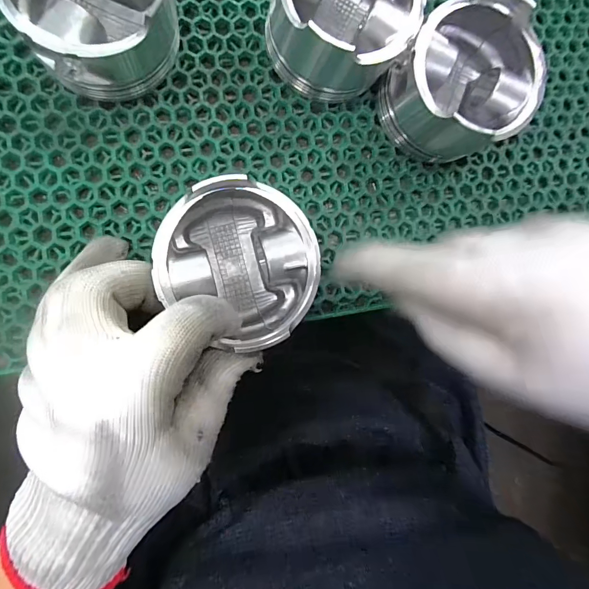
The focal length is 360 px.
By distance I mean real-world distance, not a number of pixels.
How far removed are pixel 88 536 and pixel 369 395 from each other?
0.757ft

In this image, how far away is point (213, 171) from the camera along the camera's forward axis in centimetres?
20.6

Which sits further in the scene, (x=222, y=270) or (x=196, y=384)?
(x=222, y=270)

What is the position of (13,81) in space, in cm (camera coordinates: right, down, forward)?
(-15.5, -11.7, 17.4)

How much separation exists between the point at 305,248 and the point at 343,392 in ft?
0.615

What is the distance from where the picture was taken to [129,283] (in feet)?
0.484

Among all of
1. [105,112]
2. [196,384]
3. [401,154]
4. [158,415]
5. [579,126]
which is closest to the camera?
[158,415]

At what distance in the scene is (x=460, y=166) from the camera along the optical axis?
0.243m

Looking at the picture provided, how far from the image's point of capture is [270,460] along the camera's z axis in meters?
0.276

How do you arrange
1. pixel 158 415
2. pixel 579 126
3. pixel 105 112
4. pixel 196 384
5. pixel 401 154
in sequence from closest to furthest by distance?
pixel 158 415, pixel 196 384, pixel 105 112, pixel 401 154, pixel 579 126

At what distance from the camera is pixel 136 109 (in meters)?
0.190

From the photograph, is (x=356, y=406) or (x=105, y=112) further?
(x=356, y=406)

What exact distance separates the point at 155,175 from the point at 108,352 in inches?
4.30

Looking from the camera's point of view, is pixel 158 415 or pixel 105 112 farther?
pixel 105 112

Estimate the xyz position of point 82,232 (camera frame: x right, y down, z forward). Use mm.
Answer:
(-120, -35, 190)

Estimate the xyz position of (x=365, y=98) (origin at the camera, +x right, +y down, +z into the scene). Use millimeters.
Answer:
(44, -126, 224)

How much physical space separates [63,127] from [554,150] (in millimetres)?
317

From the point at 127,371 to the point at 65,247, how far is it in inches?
3.76

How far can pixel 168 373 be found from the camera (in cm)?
13.8

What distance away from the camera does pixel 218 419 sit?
170 mm

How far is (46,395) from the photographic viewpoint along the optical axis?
0.141 metres

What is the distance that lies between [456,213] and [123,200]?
0.686 ft

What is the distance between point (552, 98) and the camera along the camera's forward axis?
255 mm
